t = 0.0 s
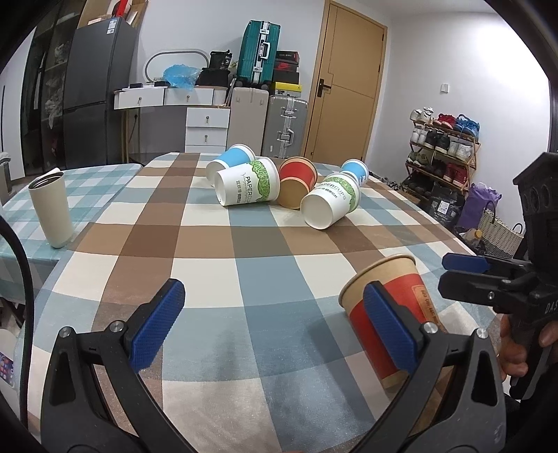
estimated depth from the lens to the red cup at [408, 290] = 11.7 centimeters
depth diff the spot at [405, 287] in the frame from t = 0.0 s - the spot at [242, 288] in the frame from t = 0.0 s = -7.0 centimeters
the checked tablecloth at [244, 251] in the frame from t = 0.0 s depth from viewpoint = 23.5 centimeters
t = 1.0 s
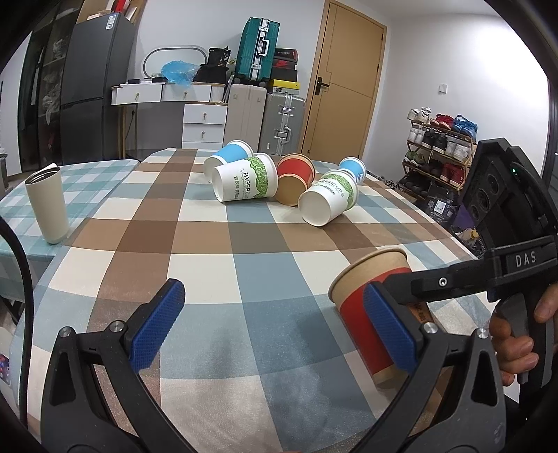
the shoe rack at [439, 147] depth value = 127.6 centimeters
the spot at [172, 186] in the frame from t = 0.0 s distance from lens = 36.1 centimeters
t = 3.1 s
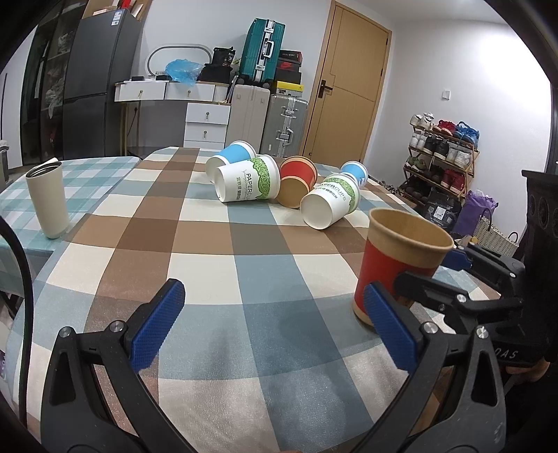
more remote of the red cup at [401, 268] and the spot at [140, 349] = the red cup at [401, 268]
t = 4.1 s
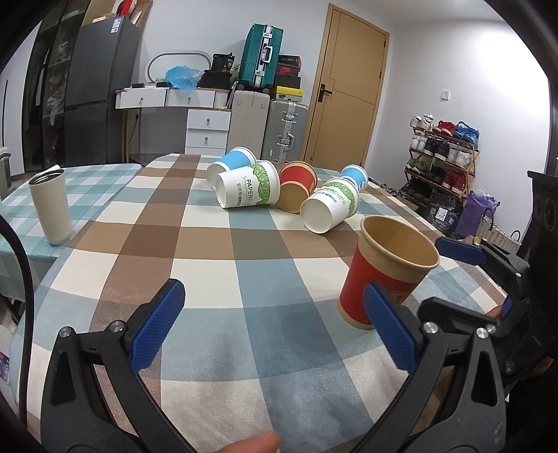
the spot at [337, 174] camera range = 68.6 centimeters
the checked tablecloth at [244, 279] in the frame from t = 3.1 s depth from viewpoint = 19.4 centimeters
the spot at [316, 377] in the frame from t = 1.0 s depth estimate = 11.8 centimeters
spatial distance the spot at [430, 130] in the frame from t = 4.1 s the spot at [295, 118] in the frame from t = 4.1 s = 123.6 centimeters
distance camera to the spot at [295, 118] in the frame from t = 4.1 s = 164.3 centimeters
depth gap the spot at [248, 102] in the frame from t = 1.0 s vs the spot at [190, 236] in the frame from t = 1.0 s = 127.0 centimeters
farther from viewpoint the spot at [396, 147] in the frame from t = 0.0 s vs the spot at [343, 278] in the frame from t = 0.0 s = the spot at [396, 147] in the frame from t = 0.0 s
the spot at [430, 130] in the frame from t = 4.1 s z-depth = 139.5 centimeters
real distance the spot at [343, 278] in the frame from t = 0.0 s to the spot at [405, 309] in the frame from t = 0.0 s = 14.2 centimeters
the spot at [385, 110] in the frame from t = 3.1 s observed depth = 221.0 centimeters
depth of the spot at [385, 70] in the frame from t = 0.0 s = 201.3 centimeters
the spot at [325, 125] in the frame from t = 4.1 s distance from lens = 223.5 centimeters
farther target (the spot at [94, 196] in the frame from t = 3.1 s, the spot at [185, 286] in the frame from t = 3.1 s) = the spot at [94, 196] in the frame from t = 3.1 s
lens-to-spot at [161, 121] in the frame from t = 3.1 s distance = 167.6 centimeters
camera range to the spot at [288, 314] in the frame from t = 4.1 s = 17.2 centimeters
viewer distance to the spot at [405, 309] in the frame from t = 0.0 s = 7.9 centimeters
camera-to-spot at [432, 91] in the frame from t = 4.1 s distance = 146.8 centimeters
